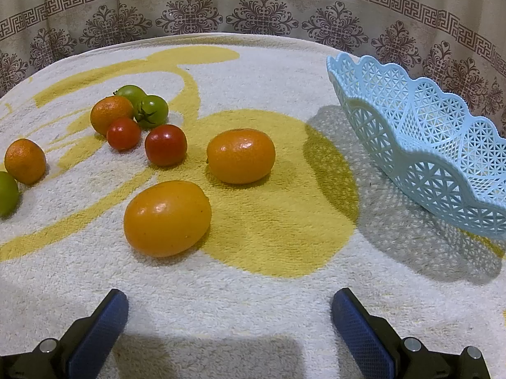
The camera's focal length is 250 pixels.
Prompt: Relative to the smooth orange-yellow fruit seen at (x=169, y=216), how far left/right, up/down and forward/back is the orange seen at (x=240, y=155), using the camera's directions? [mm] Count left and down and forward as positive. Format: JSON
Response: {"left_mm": -33, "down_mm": -35, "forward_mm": 31}

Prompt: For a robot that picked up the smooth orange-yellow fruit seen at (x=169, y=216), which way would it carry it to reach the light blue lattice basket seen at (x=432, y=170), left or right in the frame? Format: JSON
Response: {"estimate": "right"}

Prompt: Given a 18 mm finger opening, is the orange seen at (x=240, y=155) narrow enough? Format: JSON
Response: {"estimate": false}

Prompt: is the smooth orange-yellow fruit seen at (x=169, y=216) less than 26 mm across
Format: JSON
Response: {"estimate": false}

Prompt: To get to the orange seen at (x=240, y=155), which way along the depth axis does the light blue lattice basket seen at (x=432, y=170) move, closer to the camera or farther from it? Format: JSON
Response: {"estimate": "farther"}

